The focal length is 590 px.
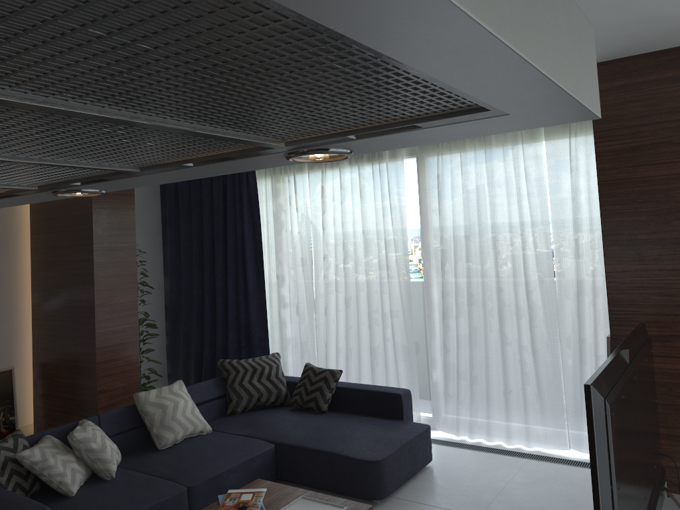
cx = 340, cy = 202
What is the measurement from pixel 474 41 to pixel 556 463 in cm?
487

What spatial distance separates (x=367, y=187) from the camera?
18.6ft

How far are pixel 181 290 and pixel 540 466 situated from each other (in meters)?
4.40

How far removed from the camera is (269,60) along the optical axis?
0.23 m

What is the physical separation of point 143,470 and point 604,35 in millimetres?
3726

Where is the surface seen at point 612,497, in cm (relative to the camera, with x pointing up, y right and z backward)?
(-85, 78, -168)

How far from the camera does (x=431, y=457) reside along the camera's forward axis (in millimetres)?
4462

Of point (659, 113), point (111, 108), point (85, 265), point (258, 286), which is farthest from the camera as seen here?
point (258, 286)

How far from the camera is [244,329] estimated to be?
21.0 ft

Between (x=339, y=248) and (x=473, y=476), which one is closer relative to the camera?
(x=473, y=476)

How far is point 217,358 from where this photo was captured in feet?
21.5

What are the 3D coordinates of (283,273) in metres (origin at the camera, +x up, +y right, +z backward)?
(-0.76, -0.60, -6.22)

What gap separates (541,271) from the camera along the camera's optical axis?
468 centimetres

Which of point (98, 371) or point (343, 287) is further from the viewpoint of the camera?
point (343, 287)

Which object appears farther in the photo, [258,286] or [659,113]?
[258,286]

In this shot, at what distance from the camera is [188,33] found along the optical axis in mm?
199

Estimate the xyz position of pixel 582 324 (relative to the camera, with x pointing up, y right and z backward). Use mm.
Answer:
(-926, 1847, -4463)

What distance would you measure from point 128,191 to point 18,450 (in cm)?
263

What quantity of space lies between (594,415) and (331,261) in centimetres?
430

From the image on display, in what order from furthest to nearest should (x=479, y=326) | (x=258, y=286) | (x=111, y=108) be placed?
(x=258, y=286), (x=479, y=326), (x=111, y=108)

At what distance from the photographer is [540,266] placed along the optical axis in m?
4.68

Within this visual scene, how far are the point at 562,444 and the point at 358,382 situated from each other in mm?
1888

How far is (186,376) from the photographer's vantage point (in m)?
6.90
